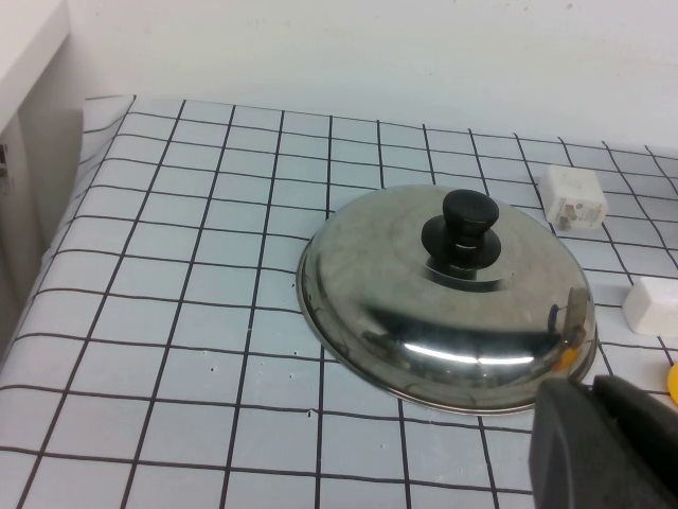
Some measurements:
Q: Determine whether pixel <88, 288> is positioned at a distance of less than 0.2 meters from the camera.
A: no
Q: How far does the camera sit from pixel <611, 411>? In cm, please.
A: 9.6 centimeters from the camera.
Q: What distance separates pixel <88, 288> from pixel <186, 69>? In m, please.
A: ~0.282 meters
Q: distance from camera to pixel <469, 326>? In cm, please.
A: I'd say 38.3 centimeters.
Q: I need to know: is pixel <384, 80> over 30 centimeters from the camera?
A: yes
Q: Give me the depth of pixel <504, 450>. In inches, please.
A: Roughly 14.5 inches.
